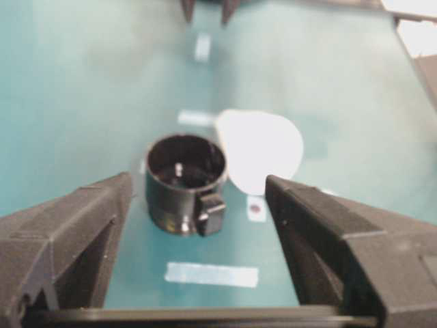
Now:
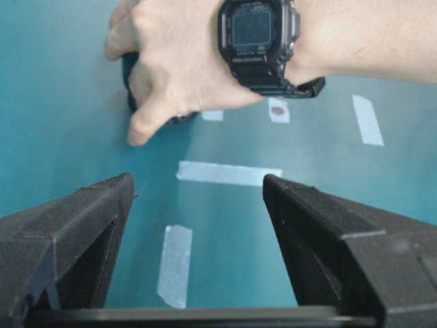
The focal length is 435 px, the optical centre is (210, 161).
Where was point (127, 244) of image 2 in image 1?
out of view
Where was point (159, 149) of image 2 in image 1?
[150, 251]
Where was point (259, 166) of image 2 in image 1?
[237, 265]
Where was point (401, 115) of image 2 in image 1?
hidden
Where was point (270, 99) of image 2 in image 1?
[248, 197]
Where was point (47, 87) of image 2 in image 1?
[51, 190]
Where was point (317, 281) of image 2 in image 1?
on the gripper
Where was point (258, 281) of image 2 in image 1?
out of view
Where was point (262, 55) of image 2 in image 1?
moved
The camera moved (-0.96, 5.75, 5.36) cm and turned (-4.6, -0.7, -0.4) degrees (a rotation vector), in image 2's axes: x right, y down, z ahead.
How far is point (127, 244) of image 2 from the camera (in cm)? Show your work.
Same point in image 1: out of view, so can't triangulate
Estimated depth ≈ 28.1 cm
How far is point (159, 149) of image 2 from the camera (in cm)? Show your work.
Same point in image 1: (150, 251)
Lens distortion: small
Without the rotation = (150, 251) rotated by (4.6, 0.7, 0.4) degrees = (156, 215)
Parallax in y = 215 − 149 = 66 px
Pixels from centre = 215 − 161 = 54 px
Depth = (focal length × move down − pixels from centre × move ahead) / parallax = (435 × 5.75 − 54 × 5.36) / 66 = (2501.25 − 289.44) / 66 = 2211.81 / 66 = 33.5 cm
